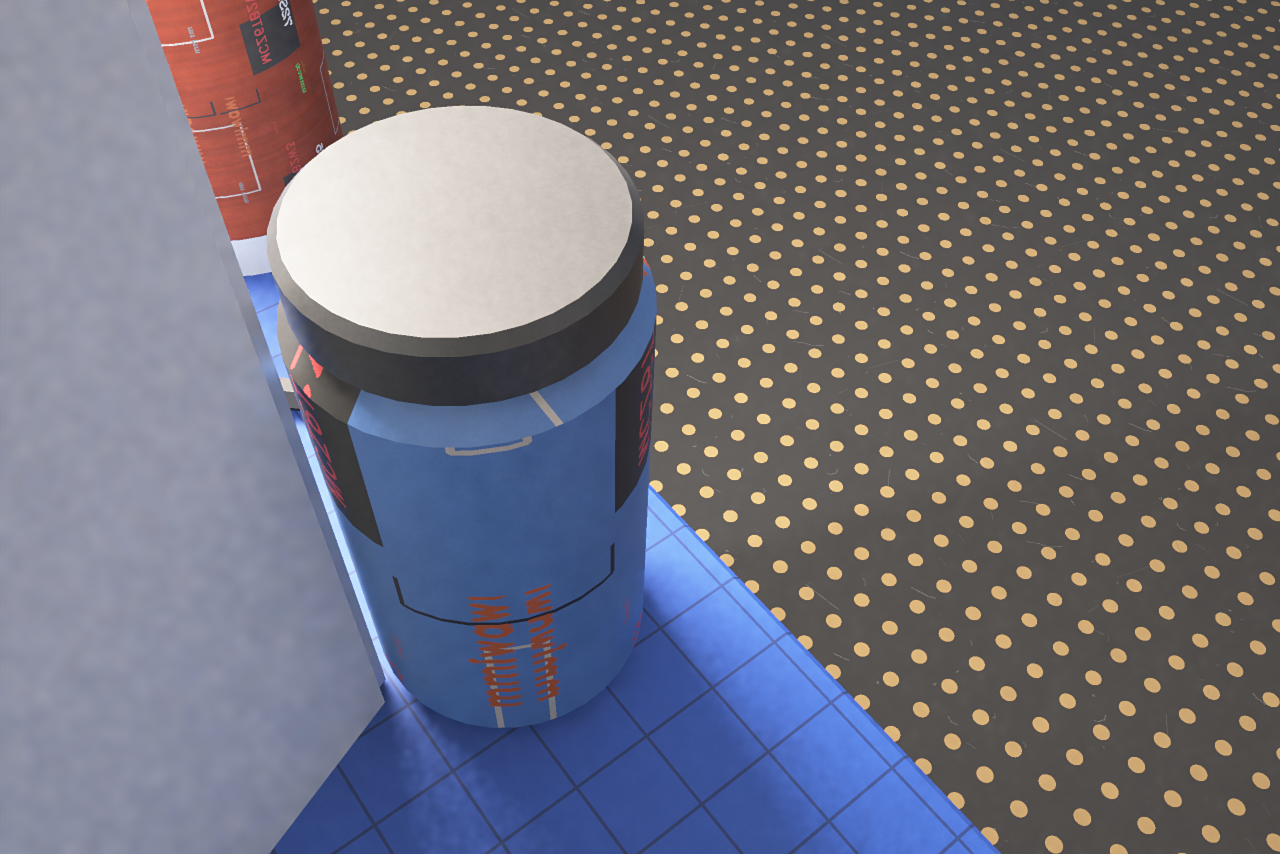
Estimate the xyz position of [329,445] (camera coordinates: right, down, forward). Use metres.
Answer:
(-0.052, 0.003, 0.185)

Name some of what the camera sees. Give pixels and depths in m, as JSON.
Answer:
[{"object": "jar", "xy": [478, 397], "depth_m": 0.167}]

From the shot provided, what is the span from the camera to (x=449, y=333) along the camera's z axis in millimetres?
159

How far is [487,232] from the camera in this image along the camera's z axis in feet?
0.568

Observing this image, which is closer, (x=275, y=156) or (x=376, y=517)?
(x=376, y=517)

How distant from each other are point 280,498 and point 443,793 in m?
0.095

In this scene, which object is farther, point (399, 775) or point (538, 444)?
point (399, 775)

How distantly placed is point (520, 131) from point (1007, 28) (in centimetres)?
201.4

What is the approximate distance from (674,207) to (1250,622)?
36.61 inches

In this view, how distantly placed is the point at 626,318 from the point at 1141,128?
6.117 ft

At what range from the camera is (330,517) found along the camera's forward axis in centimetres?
29.6

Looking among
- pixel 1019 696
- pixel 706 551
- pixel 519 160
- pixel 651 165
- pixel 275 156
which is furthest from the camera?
pixel 651 165

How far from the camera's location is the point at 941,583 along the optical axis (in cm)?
123.8

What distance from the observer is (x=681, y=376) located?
1425mm

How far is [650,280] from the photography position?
19.5cm

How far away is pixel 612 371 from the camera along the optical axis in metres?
0.180

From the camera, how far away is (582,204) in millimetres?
178

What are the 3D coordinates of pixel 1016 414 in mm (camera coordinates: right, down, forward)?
(480, -16, 1397)
